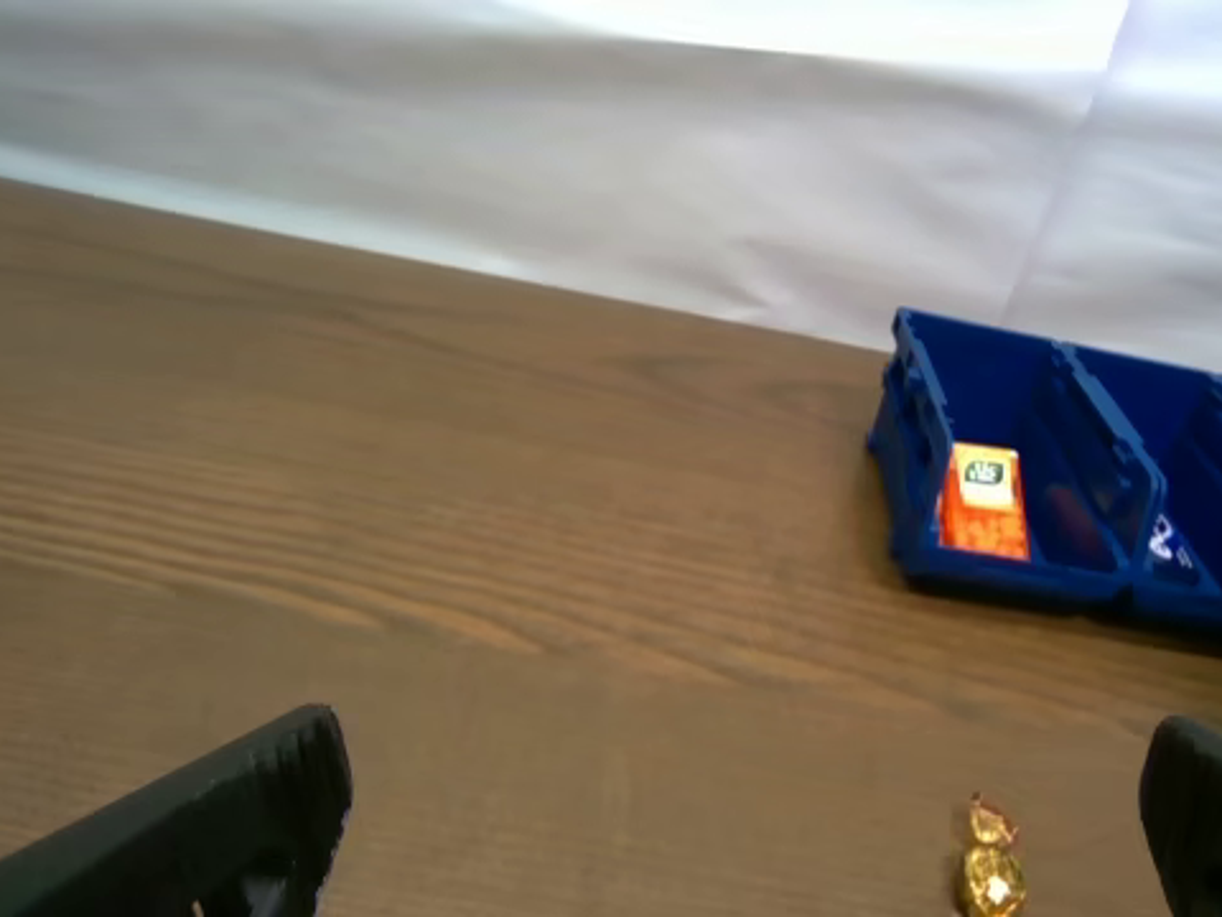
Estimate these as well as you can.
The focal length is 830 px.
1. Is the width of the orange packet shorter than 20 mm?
No.
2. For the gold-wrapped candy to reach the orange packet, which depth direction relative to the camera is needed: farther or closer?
Farther.
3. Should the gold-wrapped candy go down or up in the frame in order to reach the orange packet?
Up.
